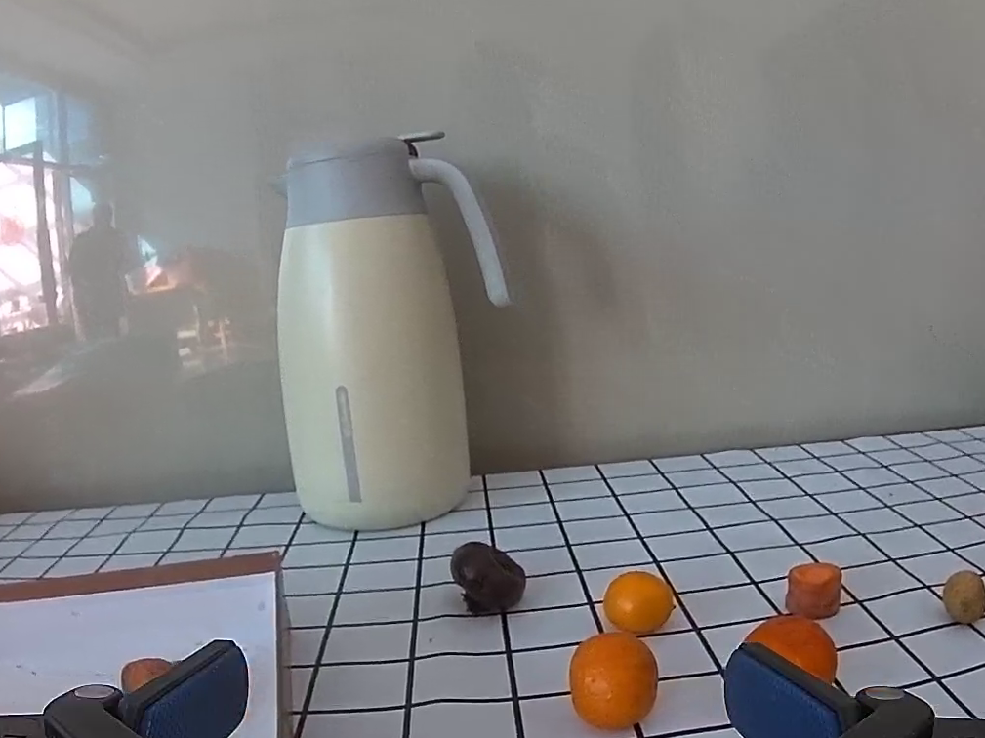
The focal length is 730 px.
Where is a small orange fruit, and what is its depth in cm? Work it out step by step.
Position in the image: (611, 668)
Edge pixels: (569, 680), (657, 680)
Size in the image = 657 - 569 = 88 px
True size ~ 3.5 cm
Distance from the camera = focal length * true size / size in the image = 730 * 3.5 / 88 = 29.0 cm
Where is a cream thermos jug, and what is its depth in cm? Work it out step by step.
Position in the image: (367, 324)
Edge pixels: (381, 137), (407, 523)
Size in the image = sqrt((407 - 381)**2 + (523 - 137)**2) = 387 px
True size ~ 26.8 cm
Distance from the camera = focal length * true size / size in the image = 730 * 26.8 / 387 = 50.6 cm
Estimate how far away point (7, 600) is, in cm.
33.6
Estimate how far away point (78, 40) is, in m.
0.524
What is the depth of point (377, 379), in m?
0.482
